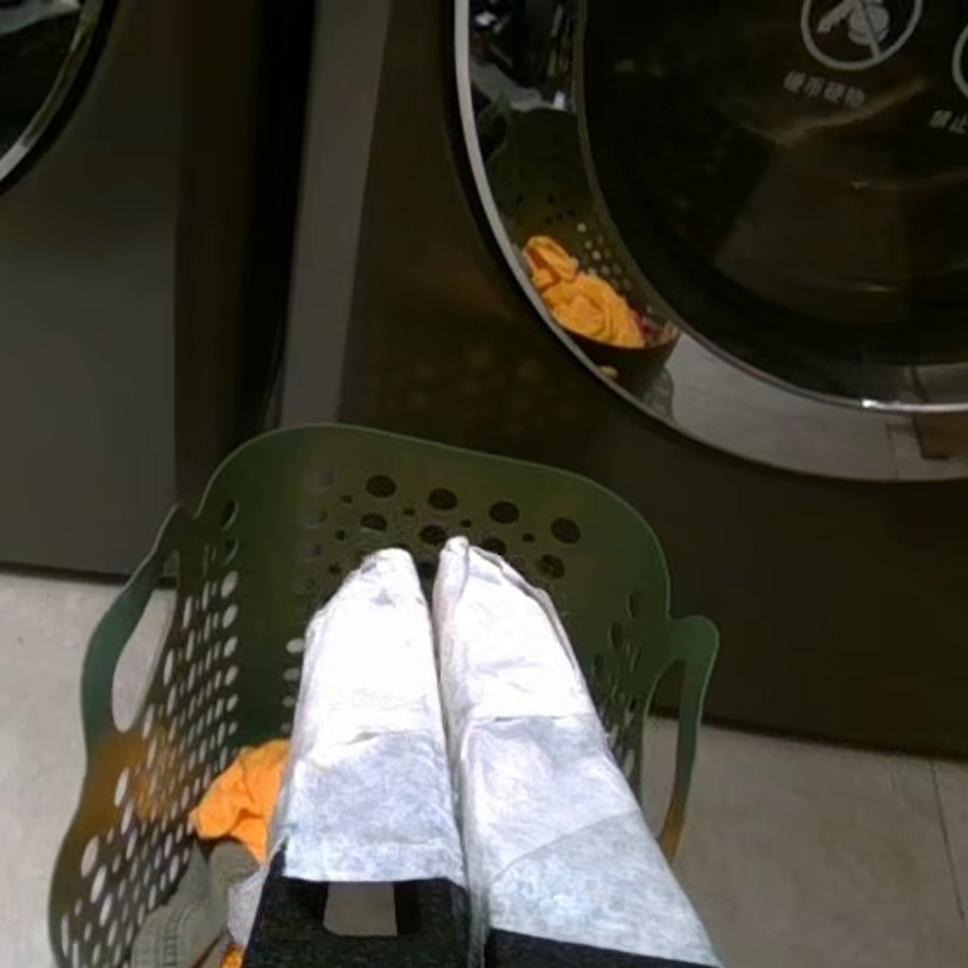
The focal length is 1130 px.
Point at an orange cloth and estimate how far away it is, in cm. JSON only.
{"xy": [588, 309], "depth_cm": 70.1}
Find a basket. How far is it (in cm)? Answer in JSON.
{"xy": [327, 491], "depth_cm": 75.5}
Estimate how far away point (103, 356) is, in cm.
83.7
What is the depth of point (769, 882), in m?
0.920
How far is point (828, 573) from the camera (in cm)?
84.7
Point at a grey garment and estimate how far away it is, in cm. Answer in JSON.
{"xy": [181, 930], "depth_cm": 69.4}
